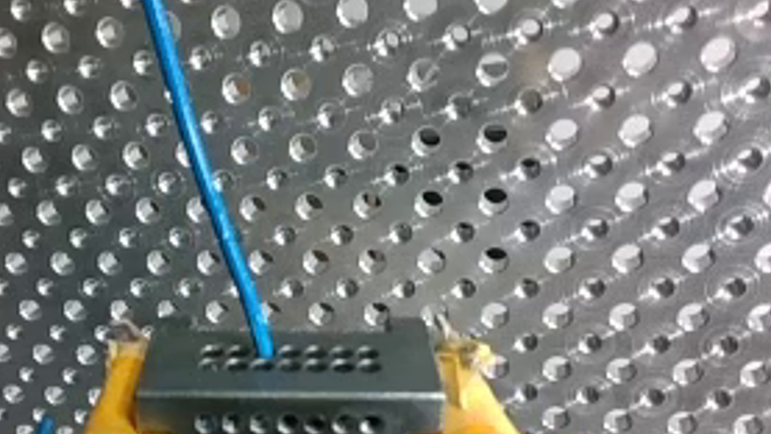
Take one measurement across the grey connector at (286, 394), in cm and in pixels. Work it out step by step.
True size ≈ 4.3 cm
Endpoints: (134, 404), (440, 385)
Apparent size = √((440 − 134)² + (404 − 385)²) = 307 px
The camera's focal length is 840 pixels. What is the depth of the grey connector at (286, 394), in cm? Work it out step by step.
Depth = focal length × true size ÷ apparent size = 840 × 4.3 ÷ 307 = 11.8 cm
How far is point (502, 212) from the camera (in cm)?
26.2
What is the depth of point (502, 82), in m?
0.24
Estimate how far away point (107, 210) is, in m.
0.30
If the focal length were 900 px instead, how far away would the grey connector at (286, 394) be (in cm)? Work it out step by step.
Depth = focal length × true size ÷ apparent size = 900 × 4.3 ÷ 307 = 12.6 cm
